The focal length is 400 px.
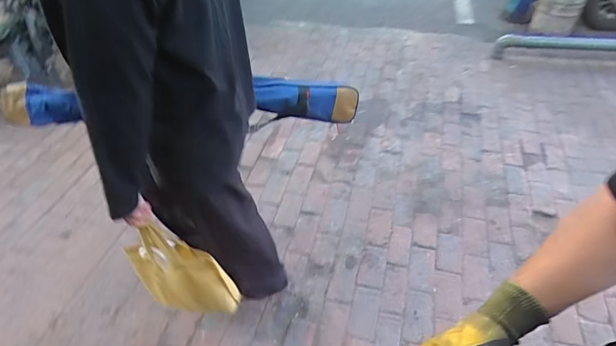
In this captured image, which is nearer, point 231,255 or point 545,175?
point 231,255

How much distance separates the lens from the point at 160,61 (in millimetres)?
680

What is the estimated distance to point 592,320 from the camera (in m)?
0.559

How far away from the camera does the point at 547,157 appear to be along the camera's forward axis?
194.5 centimetres

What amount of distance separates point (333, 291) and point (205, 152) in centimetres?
85.8

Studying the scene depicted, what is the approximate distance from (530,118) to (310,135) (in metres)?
1.201

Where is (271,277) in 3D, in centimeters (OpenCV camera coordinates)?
(-12.8, 37.1, 142.1)

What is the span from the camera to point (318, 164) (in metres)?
2.003

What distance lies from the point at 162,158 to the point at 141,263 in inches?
17.19

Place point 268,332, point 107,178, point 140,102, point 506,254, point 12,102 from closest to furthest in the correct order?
point 140,102
point 107,178
point 12,102
point 268,332
point 506,254

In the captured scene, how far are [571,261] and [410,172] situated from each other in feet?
5.036

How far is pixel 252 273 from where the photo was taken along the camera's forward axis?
1.368m

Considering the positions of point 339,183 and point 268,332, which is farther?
point 339,183

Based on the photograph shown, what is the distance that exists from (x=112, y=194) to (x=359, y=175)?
130.6 centimetres

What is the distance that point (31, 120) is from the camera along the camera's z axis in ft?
3.874

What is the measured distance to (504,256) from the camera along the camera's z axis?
61.68 inches

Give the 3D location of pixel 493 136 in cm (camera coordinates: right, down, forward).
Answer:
(97.0, -19.2, 209.4)

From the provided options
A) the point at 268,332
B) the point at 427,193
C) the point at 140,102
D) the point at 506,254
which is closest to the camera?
the point at 140,102

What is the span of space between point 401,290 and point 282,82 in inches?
34.51

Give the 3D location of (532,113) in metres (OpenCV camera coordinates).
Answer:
(1.238, -0.326, 2.215)

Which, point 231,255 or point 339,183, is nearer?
point 231,255

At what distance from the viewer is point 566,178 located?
6.067ft

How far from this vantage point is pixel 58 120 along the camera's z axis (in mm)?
1235
